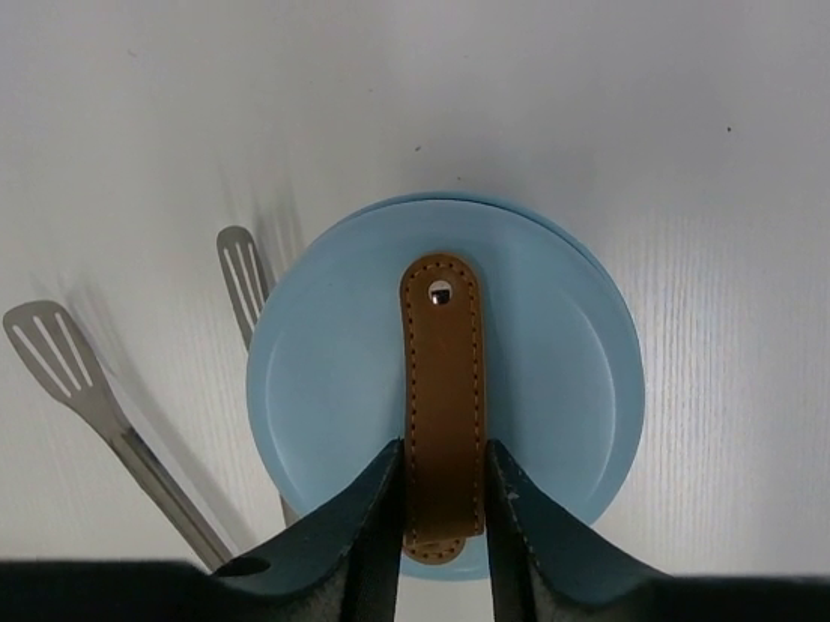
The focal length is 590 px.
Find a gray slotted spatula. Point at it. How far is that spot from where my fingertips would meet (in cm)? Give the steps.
Where the fingertips would meet: pixel (442, 445), depth ≈ 14.9 cm
Gray slotted spatula: pixel (112, 421), depth ≈ 34.4 cm
Ahead = object depth - fingertip depth = 34.4 - 14.9 = 19.5 cm
Right of the fingertips ≈ -20.0 cm
Down from the fingertips ≈ 1.3 cm
Total distance = √(ahead² + right² + down²) = √(19.5² + (-20.0)² + 1.3²) = 28.0 cm
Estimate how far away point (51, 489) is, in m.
0.363
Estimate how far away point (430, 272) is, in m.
0.142
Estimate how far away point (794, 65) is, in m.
0.265
